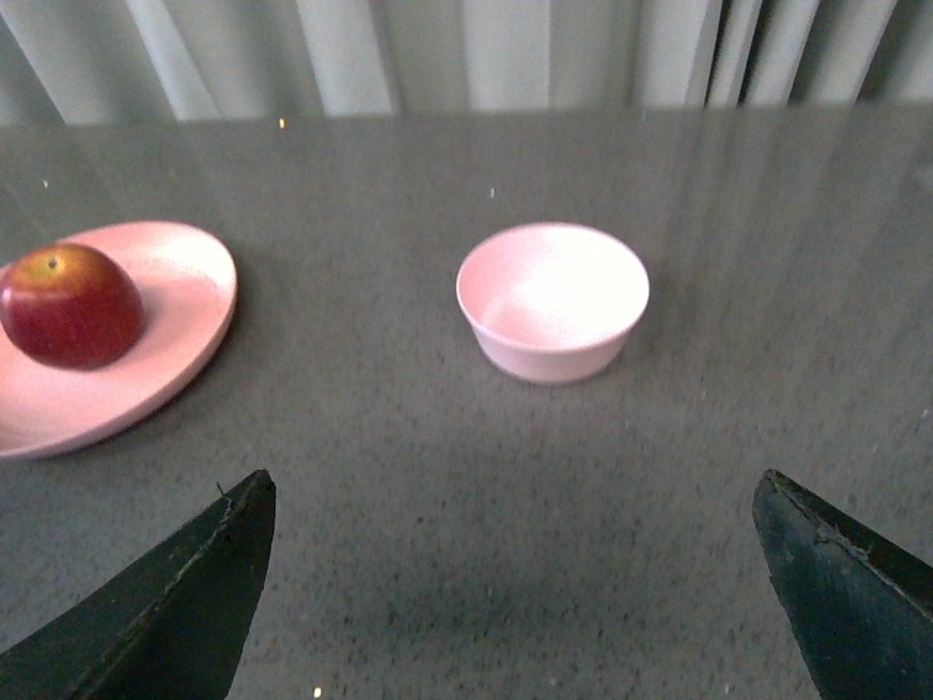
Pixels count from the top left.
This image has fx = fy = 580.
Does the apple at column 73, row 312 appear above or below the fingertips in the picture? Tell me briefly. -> The apple at column 73, row 312 appears above the fingertips in the picture.
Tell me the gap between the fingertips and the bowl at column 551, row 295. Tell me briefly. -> Around 0.333 meters, I'd say.
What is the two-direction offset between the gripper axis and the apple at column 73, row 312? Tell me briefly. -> You'd move 0.258 meters to the left and 0.089 meters down.
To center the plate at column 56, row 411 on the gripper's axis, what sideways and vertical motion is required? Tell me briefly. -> You'd move 0.275 meters to the left and 0.148 meters down.
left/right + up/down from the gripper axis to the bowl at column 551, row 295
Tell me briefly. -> Shift 0.052 meters to the right and 0.103 meters down.
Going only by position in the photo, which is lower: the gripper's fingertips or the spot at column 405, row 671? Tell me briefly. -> The spot at column 405, row 671 is lower in the photo.
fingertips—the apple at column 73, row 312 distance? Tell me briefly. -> Close to 0.372 meters.
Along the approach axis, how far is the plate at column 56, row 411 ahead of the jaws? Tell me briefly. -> Looks like 0.228 meters.
